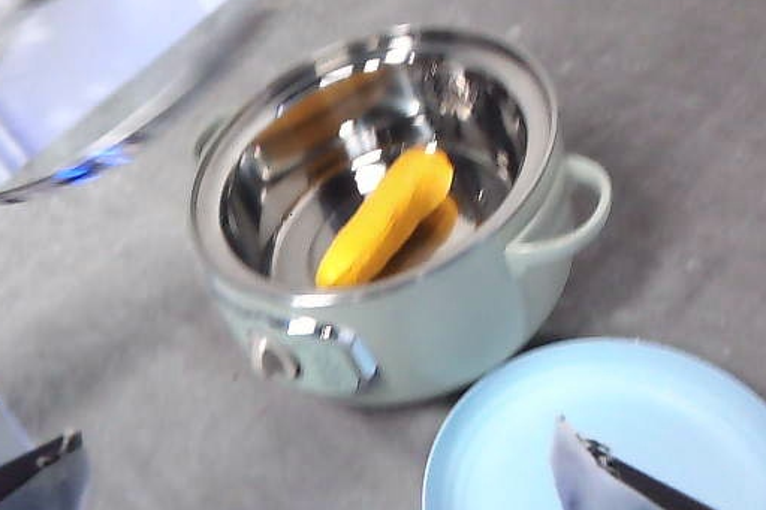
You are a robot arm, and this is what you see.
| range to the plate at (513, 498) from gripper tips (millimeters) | 301 |
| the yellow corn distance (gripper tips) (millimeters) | 341 |
